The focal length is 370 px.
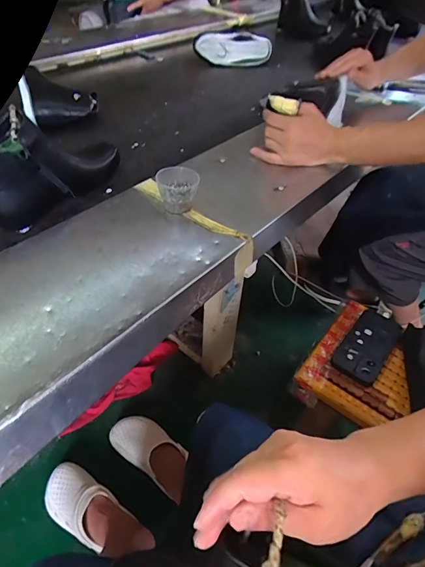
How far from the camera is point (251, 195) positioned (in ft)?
2.357

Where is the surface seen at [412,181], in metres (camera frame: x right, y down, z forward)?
(0.532, -0.272, 0.973)

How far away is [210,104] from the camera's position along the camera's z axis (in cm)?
95.0

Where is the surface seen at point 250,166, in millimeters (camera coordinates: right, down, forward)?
(72, -220, 687)

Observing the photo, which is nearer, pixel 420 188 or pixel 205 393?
pixel 420 188

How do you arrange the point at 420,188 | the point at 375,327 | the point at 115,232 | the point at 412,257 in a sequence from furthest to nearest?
the point at 420,188
the point at 412,257
the point at 375,327
the point at 115,232

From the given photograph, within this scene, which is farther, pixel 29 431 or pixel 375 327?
pixel 375 327

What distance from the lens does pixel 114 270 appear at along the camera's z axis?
0.468m

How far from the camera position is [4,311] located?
1.376 ft

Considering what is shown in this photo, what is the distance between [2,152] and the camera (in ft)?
1.649

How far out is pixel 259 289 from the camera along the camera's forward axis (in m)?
1.260

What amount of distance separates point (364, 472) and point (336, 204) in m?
1.406

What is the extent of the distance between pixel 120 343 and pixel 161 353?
76.1 centimetres

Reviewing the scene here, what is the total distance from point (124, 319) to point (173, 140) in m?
0.526

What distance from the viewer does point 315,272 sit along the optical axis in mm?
1372

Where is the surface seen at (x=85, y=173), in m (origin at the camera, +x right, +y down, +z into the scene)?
(-0.215, -0.185, 0.616)

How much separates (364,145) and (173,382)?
2.756 ft

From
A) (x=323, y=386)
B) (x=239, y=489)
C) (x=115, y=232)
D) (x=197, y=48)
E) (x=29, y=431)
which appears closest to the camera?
(x=239, y=489)

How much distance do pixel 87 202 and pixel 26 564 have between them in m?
0.833

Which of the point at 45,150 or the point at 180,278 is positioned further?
the point at 45,150

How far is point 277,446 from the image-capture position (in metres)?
0.263

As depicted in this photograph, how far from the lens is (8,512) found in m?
0.884

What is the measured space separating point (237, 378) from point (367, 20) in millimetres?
1178
